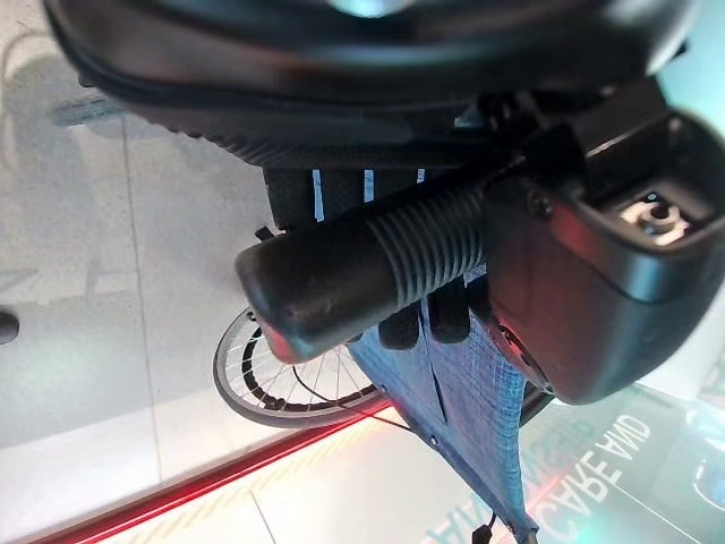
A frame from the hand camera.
d(pixel (602, 60), pixel (144, 289)) (mm) ... 854
point-to-point distance pixel (84, 241)–pixel (111, 264) (mm) ... 59
pixel (462, 31) depth (from camera) (mm) ... 42
